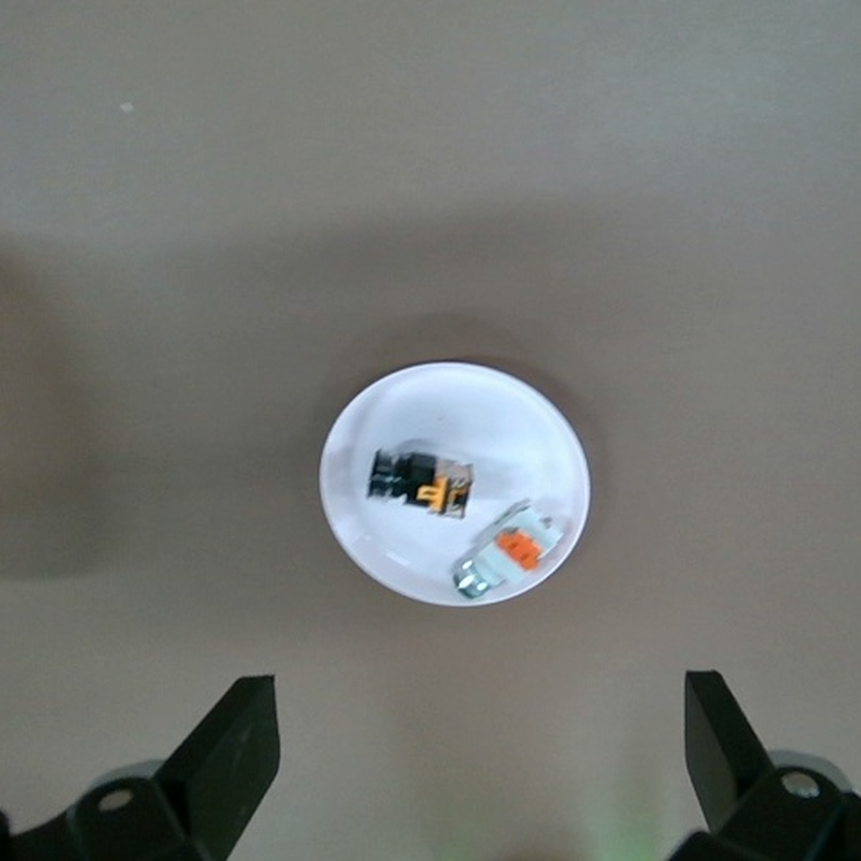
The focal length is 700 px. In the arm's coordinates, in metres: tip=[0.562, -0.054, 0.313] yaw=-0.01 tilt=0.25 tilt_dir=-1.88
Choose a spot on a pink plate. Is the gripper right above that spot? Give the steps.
Pink plate: pixel (551, 449)
Going straight down, the gripper lands at: (539, 356)
Offset right in the image ≈ 0.008 m
Offset up in the image ≈ -0.066 m
Image right, in the arm's axes = (cos(yaw), sin(yaw)) = (cos(-0.01), sin(-0.01)) = (1.000, -0.010)
Image up, in the arm's axes = (-sin(yaw), cos(yaw)) = (0.010, 1.000)
Move = offset right × image right + offset up × image up = 0.008 × (1.000, -0.010) + (-0.066) × (0.010, 1.000) = (0.007, -0.066) m
New position = tip + move = (0.562, -0.054) + (0.007, -0.066) = (0.569, -0.120) m
Length of the move = √(0.007² + (-0.066)²) = 0.066 m
Lined up (within 0.02 m)? 0.066 ≥ 0.02, so no
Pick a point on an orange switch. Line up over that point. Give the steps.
Orange switch: pixel (417, 481)
Going straight down, the gripper lands at: (539, 356)
Offset right in the image ≈ -0.079 m
Offset up in the image ≈ -0.077 m
Image right, in the arm's axes = (cos(yaw), sin(yaw)) = (cos(-0.01), sin(-0.01)) = (1.000, -0.010)
Image up, in the arm's axes = (-sin(yaw), cos(yaw)) = (0.010, 1.000)
Move = offset right × image right + offset up × image up = -0.079 × (1.000, -0.010) + (-0.077) × (0.010, 1.000) = (-0.080, -0.076) m
New position = tip + move = (0.562, -0.054) + (-0.080, -0.076) = (0.482, -0.130) m
Length of the move = √((-0.080)² + (-0.076)²) = 0.110 m
Lined up before moving (within 0.02 m)? 0.110 ≥ 0.02, so no
